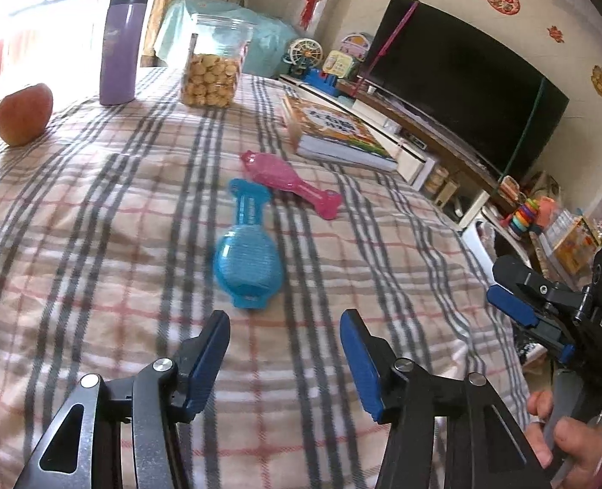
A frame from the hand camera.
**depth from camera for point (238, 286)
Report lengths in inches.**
6.0

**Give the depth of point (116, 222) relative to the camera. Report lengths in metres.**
0.152

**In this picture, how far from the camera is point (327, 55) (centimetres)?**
160.7

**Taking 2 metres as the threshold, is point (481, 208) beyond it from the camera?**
No.

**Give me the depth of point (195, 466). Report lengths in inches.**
3.4

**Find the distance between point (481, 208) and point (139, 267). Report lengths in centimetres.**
154.7

